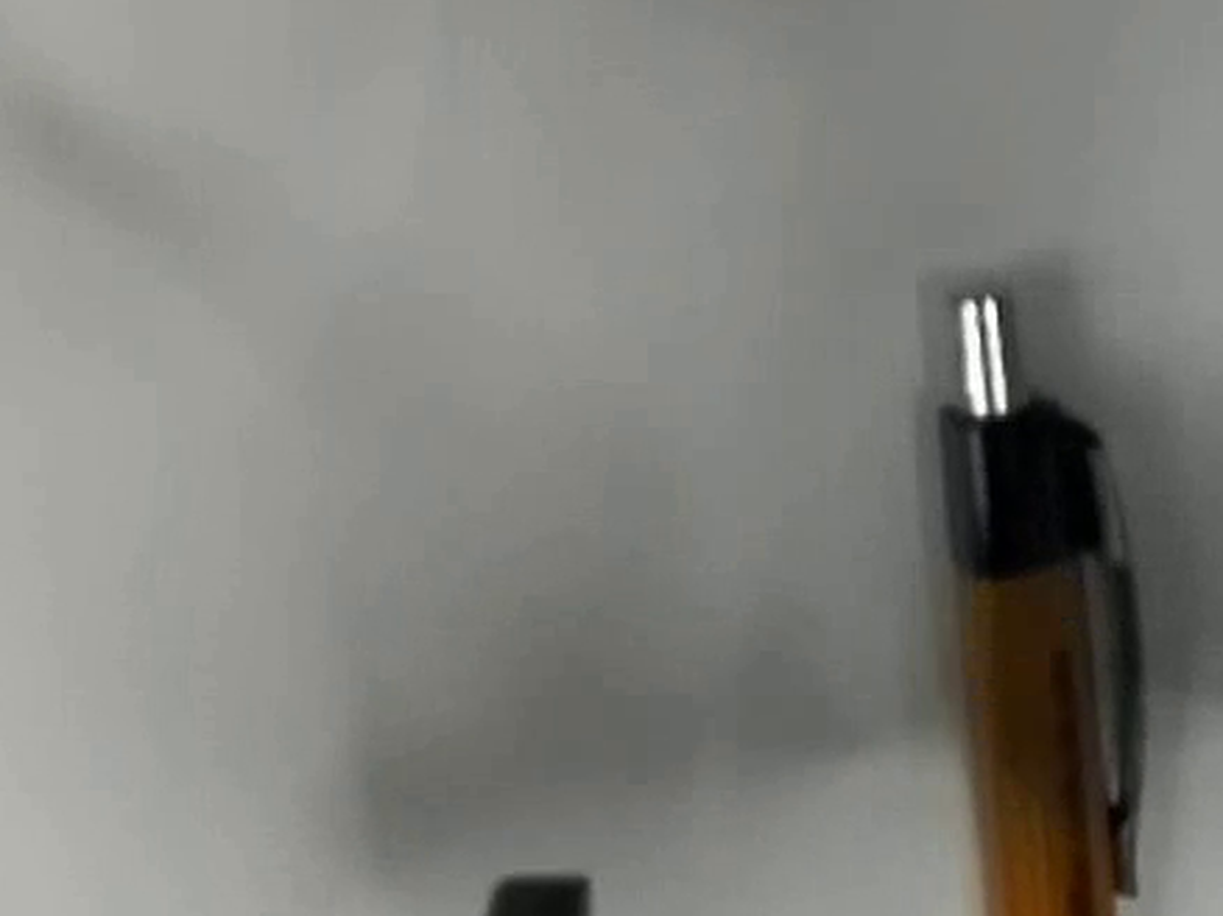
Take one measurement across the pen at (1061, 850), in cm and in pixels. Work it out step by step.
Physical size ≈ 1.5 cm
Endpoints: (978, 859), (1134, 844)
Size in pixels = sqrt((1134 - 978)^2 + (859 - 844)^2) = 157 px
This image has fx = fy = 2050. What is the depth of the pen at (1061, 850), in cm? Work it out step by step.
Depth = focal length * physical size / size in pixels = 2050 * 1.5 / 157 = 19.6 cm
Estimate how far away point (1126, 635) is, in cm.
18.9
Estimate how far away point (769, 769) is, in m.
0.198
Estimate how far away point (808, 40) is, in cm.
17.3
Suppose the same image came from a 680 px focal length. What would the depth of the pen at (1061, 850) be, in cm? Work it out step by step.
Depth = focal length * physical size / size in pixels = 680 * 1.5 / 157 = 6.5 cm
